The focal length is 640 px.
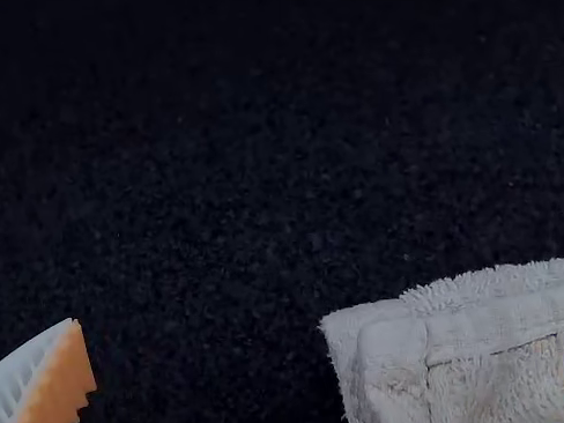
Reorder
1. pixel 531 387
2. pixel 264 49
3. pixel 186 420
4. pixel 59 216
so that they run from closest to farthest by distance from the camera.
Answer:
pixel 531 387, pixel 186 420, pixel 59 216, pixel 264 49

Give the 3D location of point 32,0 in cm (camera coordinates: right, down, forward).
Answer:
(-10.3, -8.6, 22.4)

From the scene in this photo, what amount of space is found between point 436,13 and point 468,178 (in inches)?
2.57

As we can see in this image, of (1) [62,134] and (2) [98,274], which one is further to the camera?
(1) [62,134]

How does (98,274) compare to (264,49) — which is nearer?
(98,274)

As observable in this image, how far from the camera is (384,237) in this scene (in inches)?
6.77

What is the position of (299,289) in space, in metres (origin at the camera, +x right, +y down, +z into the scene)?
(0.005, 0.021, 0.168)

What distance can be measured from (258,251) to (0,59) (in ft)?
0.427

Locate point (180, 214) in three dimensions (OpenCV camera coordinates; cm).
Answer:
(-2.9, 0.1, 17.9)

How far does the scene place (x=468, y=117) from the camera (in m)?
0.186

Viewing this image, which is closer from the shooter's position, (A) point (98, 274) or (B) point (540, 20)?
(A) point (98, 274)

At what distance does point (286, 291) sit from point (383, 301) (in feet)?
0.094

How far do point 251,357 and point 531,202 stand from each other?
9.0cm

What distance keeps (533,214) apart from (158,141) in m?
0.113

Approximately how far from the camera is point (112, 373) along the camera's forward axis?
16.1cm

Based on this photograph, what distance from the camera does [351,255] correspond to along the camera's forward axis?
0.559 ft

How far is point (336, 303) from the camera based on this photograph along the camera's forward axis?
16.5 cm

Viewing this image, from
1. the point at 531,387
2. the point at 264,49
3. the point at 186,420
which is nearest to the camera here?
the point at 531,387

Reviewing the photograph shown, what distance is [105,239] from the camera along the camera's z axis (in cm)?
17.8

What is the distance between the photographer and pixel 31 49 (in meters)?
0.212

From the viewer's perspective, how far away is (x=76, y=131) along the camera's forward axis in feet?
0.638

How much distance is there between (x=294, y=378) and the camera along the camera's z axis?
0.518 ft

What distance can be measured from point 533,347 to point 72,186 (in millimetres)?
139
